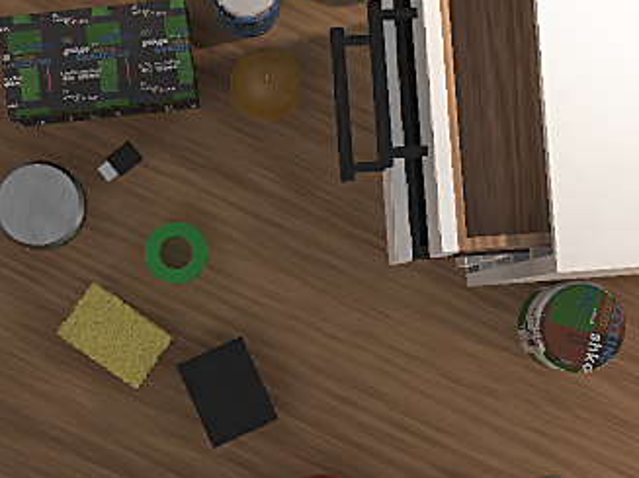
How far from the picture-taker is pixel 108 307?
1.358 meters

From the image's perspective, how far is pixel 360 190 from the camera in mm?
1396

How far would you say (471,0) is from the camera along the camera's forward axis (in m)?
1.033

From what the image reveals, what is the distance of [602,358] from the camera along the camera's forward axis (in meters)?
1.275

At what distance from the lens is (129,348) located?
1.356 metres

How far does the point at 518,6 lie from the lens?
1.034 meters

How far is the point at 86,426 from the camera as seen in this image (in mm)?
1376

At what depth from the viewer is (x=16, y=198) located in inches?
53.19
